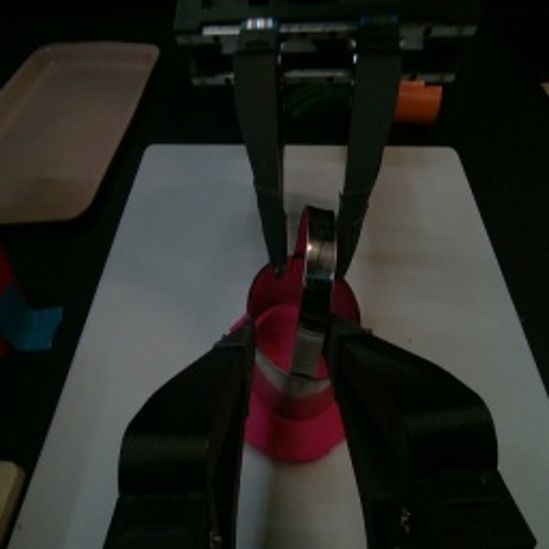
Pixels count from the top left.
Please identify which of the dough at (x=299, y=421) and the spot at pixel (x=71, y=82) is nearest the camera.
The dough at (x=299, y=421)

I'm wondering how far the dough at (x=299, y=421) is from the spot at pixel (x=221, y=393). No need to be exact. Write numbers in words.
Eight centimetres

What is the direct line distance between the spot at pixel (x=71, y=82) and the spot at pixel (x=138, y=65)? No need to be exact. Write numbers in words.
Seven centimetres

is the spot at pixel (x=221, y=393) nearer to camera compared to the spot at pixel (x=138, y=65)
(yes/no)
Yes

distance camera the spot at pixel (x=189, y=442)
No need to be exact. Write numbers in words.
Seven centimetres

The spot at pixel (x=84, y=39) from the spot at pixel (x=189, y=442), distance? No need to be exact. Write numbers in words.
Forty-three centimetres

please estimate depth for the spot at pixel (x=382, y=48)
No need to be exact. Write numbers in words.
Fourteen centimetres

